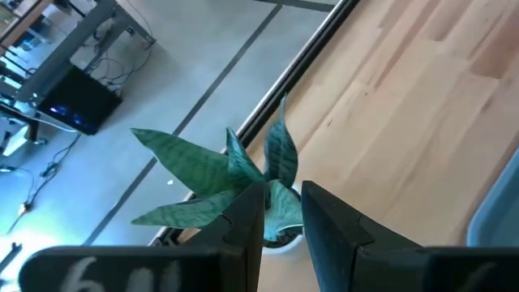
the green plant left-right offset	left: 5.6 centimetres
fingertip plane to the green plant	14.6 centimetres
